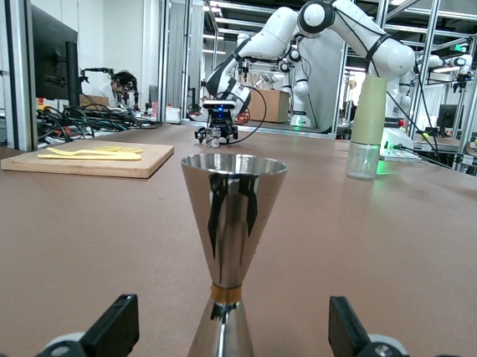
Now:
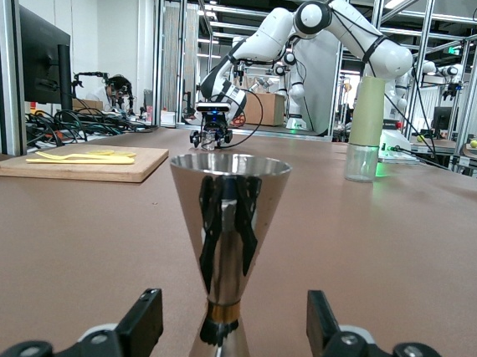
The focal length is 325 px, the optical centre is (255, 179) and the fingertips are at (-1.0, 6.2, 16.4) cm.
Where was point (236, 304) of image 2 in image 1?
[238, 287]
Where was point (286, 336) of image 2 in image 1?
[285, 322]
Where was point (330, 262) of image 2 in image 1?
[330, 257]
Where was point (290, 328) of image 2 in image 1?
[289, 316]
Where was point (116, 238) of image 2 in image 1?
[126, 231]
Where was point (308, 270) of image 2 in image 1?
[308, 263]
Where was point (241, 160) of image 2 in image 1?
[243, 159]
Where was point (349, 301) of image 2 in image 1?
[347, 292]
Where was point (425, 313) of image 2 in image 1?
[419, 306]
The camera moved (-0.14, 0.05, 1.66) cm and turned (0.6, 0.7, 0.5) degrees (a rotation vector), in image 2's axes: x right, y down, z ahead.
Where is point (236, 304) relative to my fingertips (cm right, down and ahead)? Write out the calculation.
In image 1: (238, 287)
Lens distortion: small
Without the rotation = (238, 287) rotated by (-0.6, -0.7, -0.5) degrees = (235, 291)
Disparity in y = 291 - 304 = -13 px
Pixels from centre = 291 - 179 = 112 px
Depth = (focal length * move down - pixels from centre * move ahead) / disparity = (325 * 0.05 - 112 * 1.66) / (-13) = (16.25 - 185.92) / (-13) = -169.67 / (-13) = 13.1 cm
Right of the camera = (x - centre x) * depth / focal length = (236 - 255) * 13.1 / 325 = -0.8 cm
Down from the camera = (y - centre y) * depth / focal length = (304 - 179) * 13.1 / 325 = 5.0 cm
From the fingertips = (right, down, depth) - fingertips = (-0.8, 5.0, 13.1) - (-1.0, 6.2, 16.4) = (0.2, -1.2, -3.3) cm
Would closing now pinch that exact spot? maybe
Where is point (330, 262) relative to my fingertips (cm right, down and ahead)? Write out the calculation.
In image 1: (330, 257)
Lens distortion: small
Without the rotation = (330, 257) rotated by (-0.6, -0.7, -0.5) degrees = (327, 260)
Disparity in x = 327 - 330 = -3 px, too small to triangulate
Depth by eye ~ 31.1 cm
Right of the camera ~ 7.3 cm
Down from the camera ~ 8.1 cm
From the fingertips = (right, down, depth) - fingertips = (7.3, 8.1, 31.1) - (-1.0, 6.2, 16.4) = (8.3, 1.9, 14.7) cm
Would closing now pinch that exact spot? no
